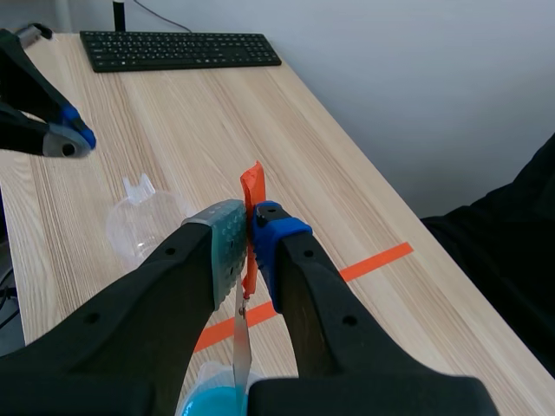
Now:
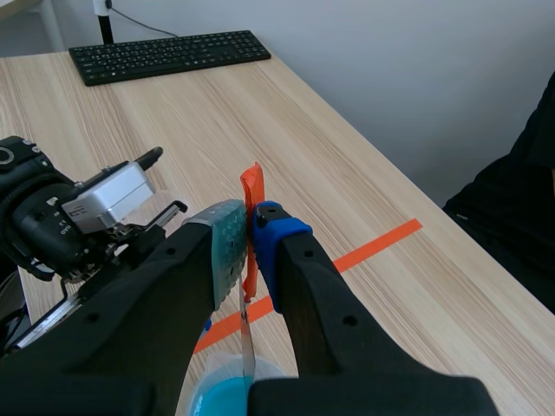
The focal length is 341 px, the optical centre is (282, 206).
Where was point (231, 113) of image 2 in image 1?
[238, 117]
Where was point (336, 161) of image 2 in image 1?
[337, 177]
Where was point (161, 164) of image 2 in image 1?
[164, 162]
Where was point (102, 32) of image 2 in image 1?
[115, 19]
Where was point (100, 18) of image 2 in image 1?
[114, 4]
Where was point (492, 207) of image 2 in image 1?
[479, 236]
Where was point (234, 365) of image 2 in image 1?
[223, 375]
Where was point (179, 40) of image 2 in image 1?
[192, 36]
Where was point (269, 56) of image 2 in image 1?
[279, 63]
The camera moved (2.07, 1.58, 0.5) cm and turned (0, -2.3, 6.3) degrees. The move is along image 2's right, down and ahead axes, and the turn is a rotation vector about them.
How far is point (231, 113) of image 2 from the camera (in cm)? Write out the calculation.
Match in image 1: (238, 117)
Lens distortion: small
With the camera's turn undone = (238, 117) rotated by (0, 2.3, -6.3) degrees = (242, 122)
Disparity in x = 242 - 231 = 11 px
Pixels from centre = 242 - 282 = -40 px
Depth = (focal length * move right - pixels from centre * move ahead) / disparity = (341 * 2.07 - (-40) * 0.5) / 11 = (705.87 - (-20)) / 11 = 725.87 / 11 = 66.0 cm
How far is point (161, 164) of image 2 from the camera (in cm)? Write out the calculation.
Match in image 1: (164, 162)
Lens distortion: small
With the camera's turn undone = (164, 162) rotated by (0, 2.3, -6.3) degrees = (175, 175)
Disparity in x = 175 - 161 = 14 px
Pixels from centre = 175 - 282 = -107 px
Depth = (focal length * move right - pixels from centre * move ahead) / disparity = (341 * 2.07 - (-107) * 0.5) / 14 = (705.87 - (-53.5)) / 14 = 759.37 / 14 = 54.2 cm
